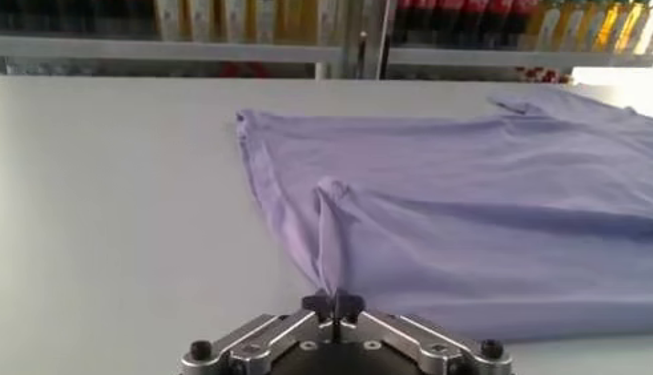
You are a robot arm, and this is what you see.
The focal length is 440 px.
Operator: I want to know how far the point at (545, 63) is from the camera. Tell me briefly.
Robot: Roughly 1.264 metres.
Operator: Find the T-shirt. Give the pixel, then the depth in m.
Robot: (504, 198), 0.345 metres
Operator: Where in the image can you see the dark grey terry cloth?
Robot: I can't tell, because I don't see any dark grey terry cloth.
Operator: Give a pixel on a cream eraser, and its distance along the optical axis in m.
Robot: There isn't a cream eraser in this view.
Operator: Guess how far the point at (103, 371) is from the lens. Tell me briefly.
Robot: Roughly 0.192 metres from the viewpoint.
